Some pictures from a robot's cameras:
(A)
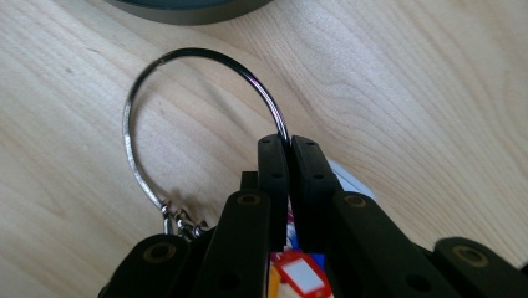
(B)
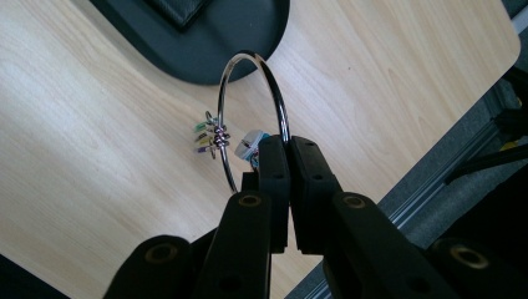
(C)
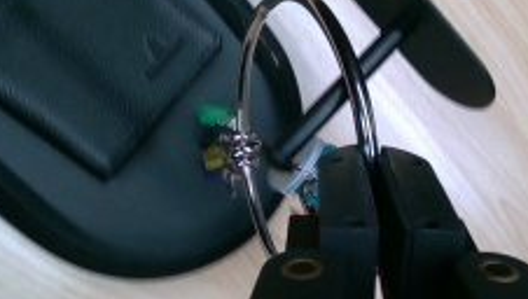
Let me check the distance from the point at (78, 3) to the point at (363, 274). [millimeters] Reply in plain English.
From the point at (78, 3) to the point at (363, 274) it is 241 mm.
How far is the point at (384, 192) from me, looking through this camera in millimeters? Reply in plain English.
Measured from the camera, the point at (384, 192) is 97 mm away.
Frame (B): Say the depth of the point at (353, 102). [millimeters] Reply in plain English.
The point at (353, 102) lies at roughly 317 mm from the camera.
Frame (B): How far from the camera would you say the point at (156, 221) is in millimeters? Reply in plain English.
The point at (156, 221) has a depth from the camera of 286 mm.
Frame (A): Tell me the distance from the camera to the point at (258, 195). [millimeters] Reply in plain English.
The point at (258, 195) lies at roughly 77 mm from the camera.
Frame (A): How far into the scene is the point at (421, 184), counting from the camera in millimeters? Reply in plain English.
The distance from the camera to the point at (421, 184) is 162 mm.
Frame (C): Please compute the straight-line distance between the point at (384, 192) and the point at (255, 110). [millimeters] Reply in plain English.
In the real scene, the point at (384, 192) and the point at (255, 110) are separated by 192 mm, point to point.
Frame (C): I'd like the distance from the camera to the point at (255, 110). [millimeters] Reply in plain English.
The distance between the camera and the point at (255, 110) comes out to 285 mm.
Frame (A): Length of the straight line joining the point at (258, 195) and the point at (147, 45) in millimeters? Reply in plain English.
Taking depth into account, the point at (258, 195) and the point at (147, 45) are 101 mm apart.
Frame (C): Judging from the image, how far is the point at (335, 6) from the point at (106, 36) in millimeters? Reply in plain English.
The point at (106, 36) lies at a distance from the point at (335, 6) of about 124 mm.
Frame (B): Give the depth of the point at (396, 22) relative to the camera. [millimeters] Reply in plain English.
The point at (396, 22) lies at roughly 313 mm from the camera.
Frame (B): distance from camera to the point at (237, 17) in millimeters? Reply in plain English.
The depth of the point at (237, 17) is 268 mm.
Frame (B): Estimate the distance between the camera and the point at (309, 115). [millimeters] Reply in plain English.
The z-distance from the camera to the point at (309, 115) is 307 mm.
